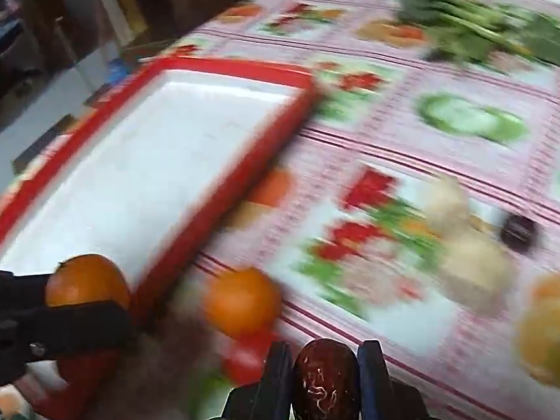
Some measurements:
Q: Applying a synthetic depth-of-field filter focused right near the lens, which would lose less detail, the tangerine at <242, 302> or the dark red date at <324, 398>?
A: the dark red date
Q: With fake shallow focus locked on the nearest part of the scene, which of the dark red date or the tomato at <245, 354> would look softer?
A: the tomato
